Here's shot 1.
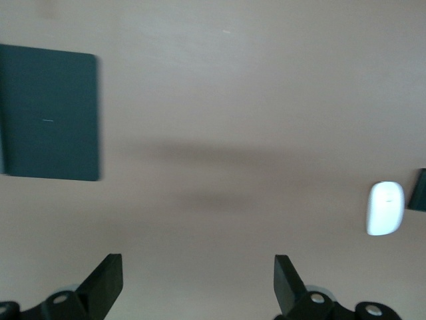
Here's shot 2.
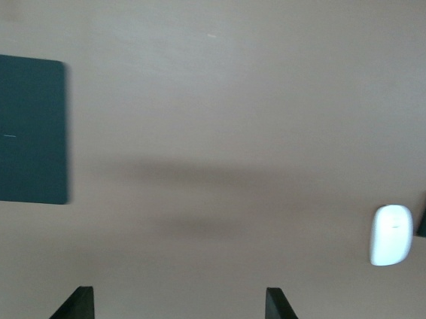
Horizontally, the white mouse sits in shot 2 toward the right.
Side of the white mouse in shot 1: right.
